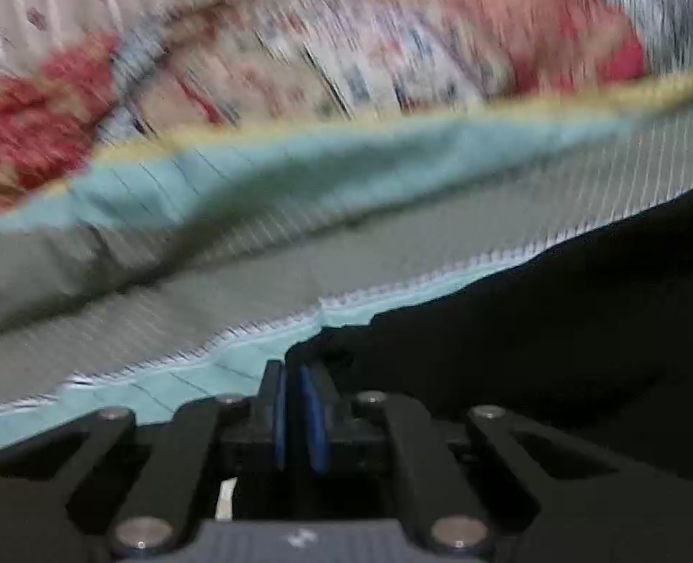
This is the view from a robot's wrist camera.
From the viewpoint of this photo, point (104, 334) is 0.446 m away.
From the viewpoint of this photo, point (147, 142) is 0.505 m away.
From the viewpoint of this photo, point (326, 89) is 0.493 m away.
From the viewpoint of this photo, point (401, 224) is 0.453 m away.
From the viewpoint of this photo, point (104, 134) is 0.628 m away.
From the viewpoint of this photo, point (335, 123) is 0.468 m away.
